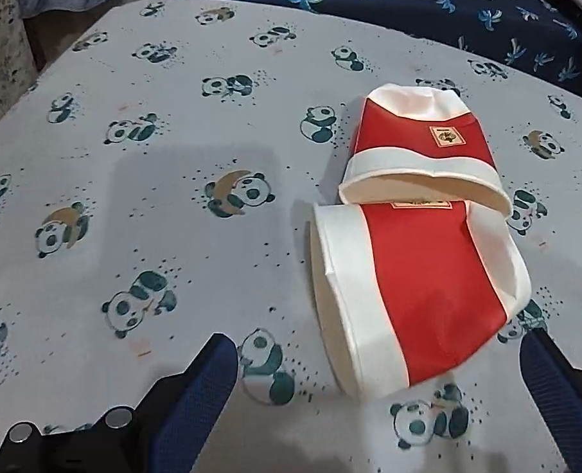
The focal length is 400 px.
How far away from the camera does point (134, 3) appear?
33.2 cm

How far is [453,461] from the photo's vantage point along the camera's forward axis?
5.38 inches

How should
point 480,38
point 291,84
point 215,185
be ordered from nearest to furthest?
1. point 215,185
2. point 291,84
3. point 480,38

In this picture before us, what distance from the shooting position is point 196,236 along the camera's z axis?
19.1cm

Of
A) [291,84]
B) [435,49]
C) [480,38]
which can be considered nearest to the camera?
[291,84]

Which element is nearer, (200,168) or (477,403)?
(477,403)

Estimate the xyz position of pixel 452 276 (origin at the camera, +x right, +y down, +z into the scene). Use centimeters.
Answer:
(6.2, 1.6, 14.3)

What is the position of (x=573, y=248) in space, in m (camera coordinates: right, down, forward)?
(0.170, 0.009, 0.195)

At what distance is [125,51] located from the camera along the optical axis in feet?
0.912

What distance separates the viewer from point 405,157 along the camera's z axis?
0.558 ft

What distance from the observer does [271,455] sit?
0.139 m

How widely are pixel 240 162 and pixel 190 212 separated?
0.135 ft

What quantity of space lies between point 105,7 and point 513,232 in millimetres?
767

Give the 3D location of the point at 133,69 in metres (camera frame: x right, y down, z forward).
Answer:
(-0.124, -0.121, 0.263)

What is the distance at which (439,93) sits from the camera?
0.675 ft

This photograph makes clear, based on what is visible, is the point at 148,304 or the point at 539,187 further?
the point at 539,187

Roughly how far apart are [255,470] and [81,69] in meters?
0.298

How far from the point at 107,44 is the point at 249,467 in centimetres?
32.2

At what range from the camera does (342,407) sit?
150 millimetres

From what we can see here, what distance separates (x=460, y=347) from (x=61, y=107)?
28.7cm

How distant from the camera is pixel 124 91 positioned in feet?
0.815

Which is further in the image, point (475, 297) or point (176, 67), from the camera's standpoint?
point (176, 67)

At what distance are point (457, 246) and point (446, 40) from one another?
1.383 feet
